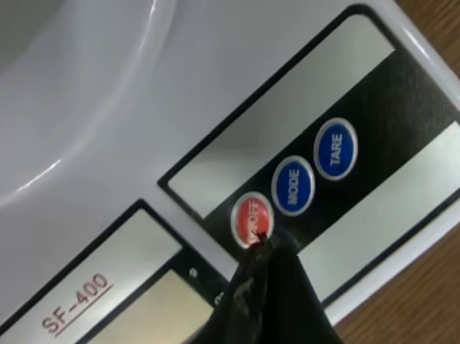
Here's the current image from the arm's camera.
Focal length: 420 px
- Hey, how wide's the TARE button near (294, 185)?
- 0.4 in.
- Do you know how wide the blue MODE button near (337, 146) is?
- 0.4 in.
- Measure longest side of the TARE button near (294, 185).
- 0.6 in.
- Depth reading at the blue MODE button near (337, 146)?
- 4.2 in.
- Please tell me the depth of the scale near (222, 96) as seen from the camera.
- 4.1 in.
